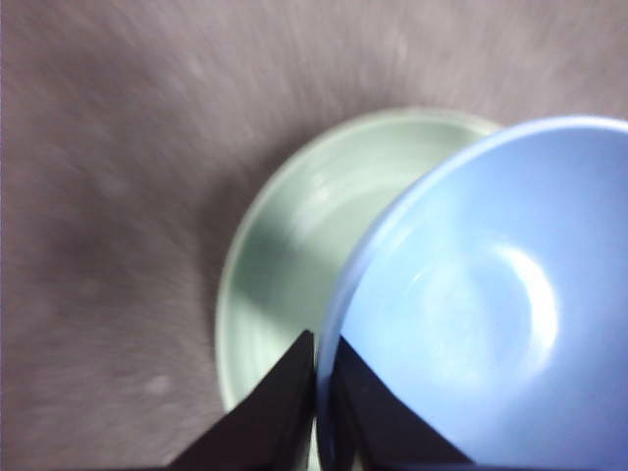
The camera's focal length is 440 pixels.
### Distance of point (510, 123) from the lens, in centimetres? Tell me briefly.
The estimated depth of point (510, 123) from the camera is 26.0cm.

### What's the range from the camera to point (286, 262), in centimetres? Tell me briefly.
Point (286, 262) is at a depth of 20.7cm.

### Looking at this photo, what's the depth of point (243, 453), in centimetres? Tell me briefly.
Seen from the camera, point (243, 453) lies at a depth of 6.9cm.

